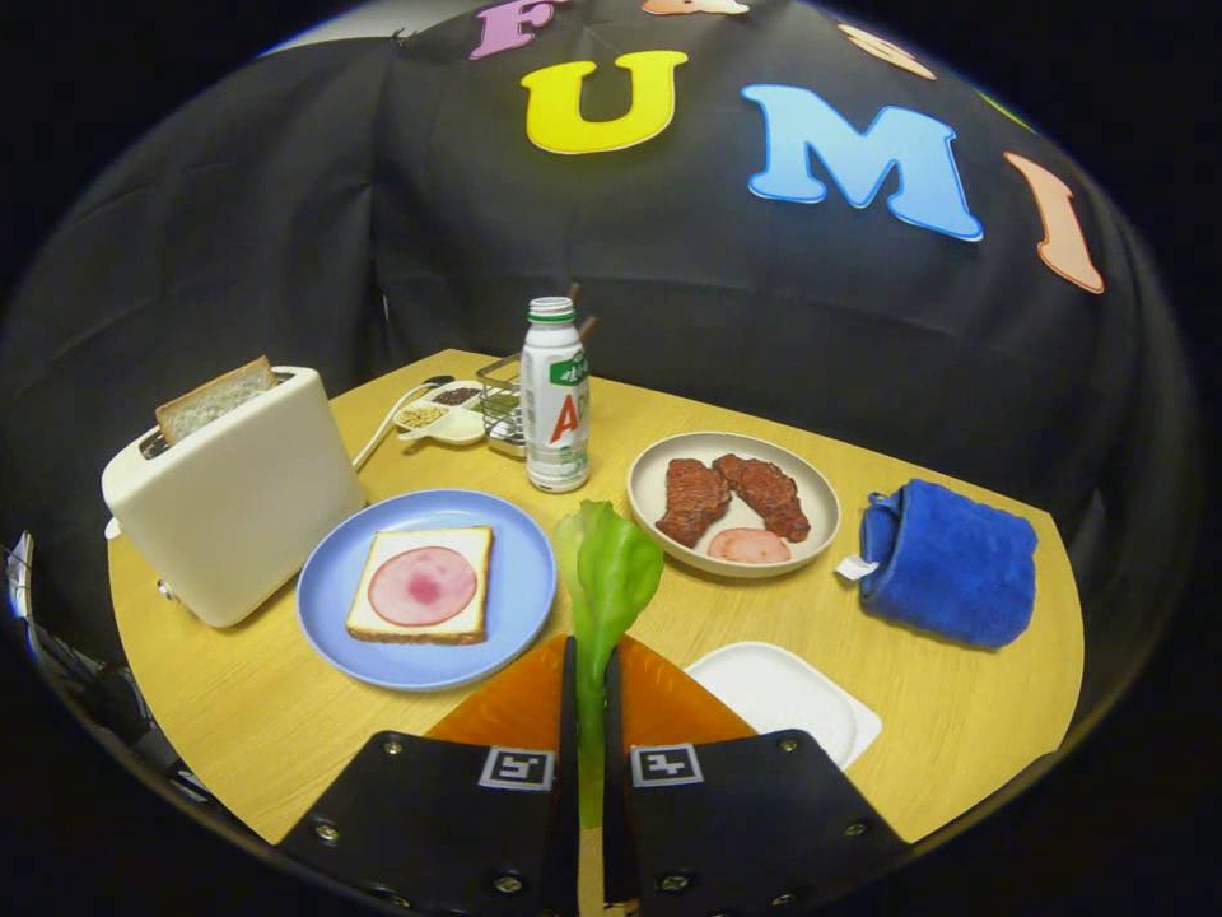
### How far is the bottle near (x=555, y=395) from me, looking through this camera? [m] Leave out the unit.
0.352

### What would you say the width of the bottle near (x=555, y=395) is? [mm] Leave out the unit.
61

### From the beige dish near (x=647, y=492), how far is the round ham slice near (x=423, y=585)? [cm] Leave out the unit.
22.9

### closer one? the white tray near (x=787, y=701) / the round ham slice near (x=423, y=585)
white tray

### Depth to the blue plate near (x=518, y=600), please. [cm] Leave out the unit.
27.4

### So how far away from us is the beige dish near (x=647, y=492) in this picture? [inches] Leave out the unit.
15.6

